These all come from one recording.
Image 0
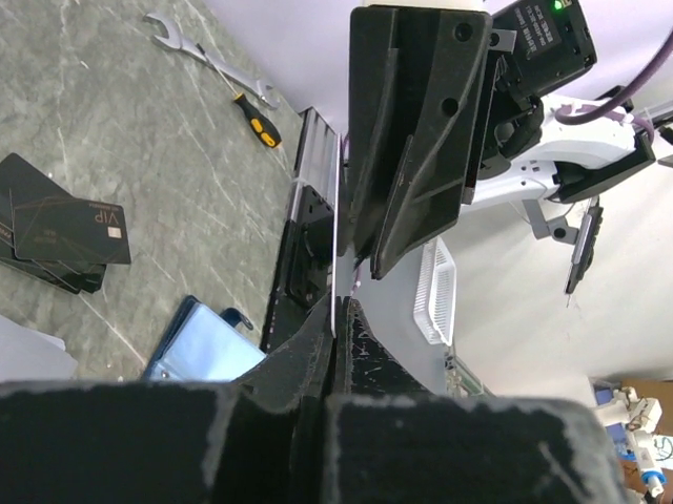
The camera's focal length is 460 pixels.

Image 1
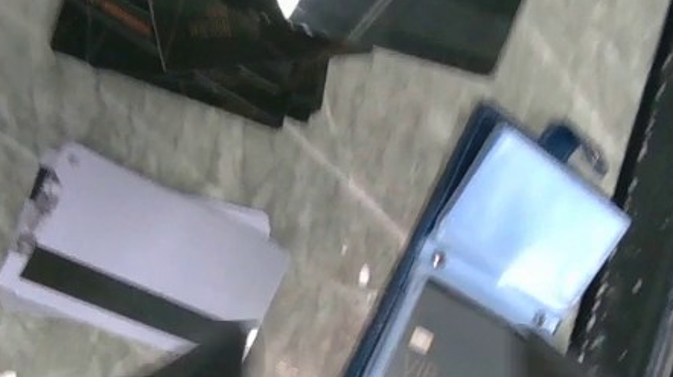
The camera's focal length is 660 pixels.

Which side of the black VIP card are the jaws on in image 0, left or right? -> Right.
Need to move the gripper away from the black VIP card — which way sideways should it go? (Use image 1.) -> Left.
